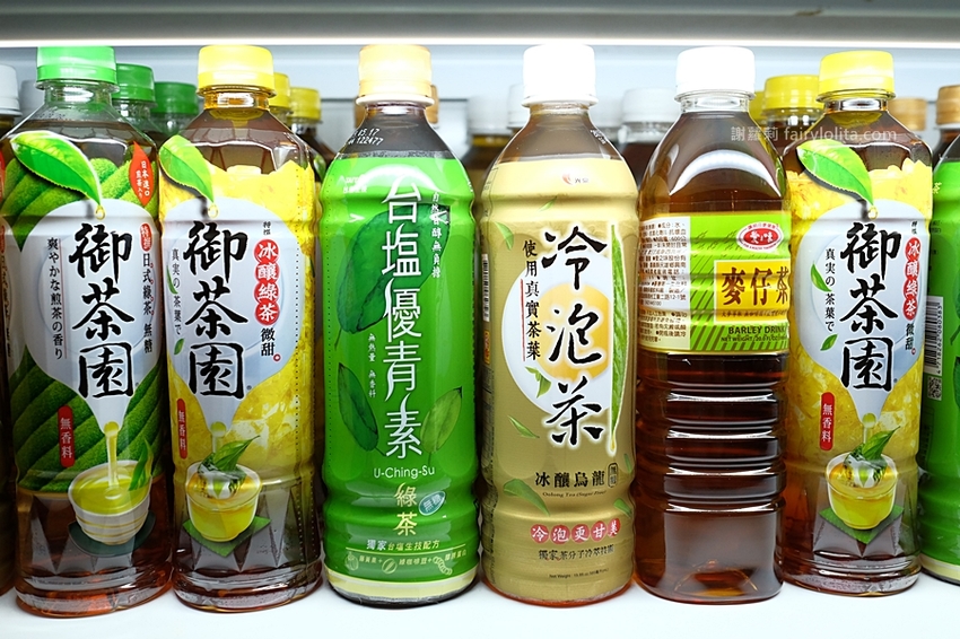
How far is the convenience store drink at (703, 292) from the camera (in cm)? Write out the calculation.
Opposite edges: (717, 47), (706, 602)
True size ≈ 24.0 cm
Apparent size = √((717 - 706)² + (602 - 47)²) = 555 px
Focal length ≈ 930 px
Depth = focal length × true size / apparent size = 930 × 24.0 / 555 = 40.2 cm
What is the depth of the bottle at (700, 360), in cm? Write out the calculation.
Opposite edges: (718, 47), (707, 604)
True size ≈ 24.1 cm
Apparent size = √((718 - 707)² + (604 - 47)²) = 557 px
Depth = focal length × true size / apparent size = 930 × 24.1 / 557 = 40.2 cm
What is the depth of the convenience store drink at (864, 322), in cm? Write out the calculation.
Opposite edges: (858, 50), (854, 594)
True size ≈ 24.0 cm
Apparent size = √((858 - 854)² + (594 - 50)²) = 544 px
Depth = focal length × true size / apparent size = 930 × 24.0 / 544 = 41.0 cm
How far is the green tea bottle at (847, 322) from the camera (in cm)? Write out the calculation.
Opposite edges: (857, 51), (857, 596)
True size ≈ 24.1 cm
Apparent size = 596 - 51 = 545 px
Depth = focal length × true size / apparent size = 930 × 24.1 / 545 = 41.1 cm
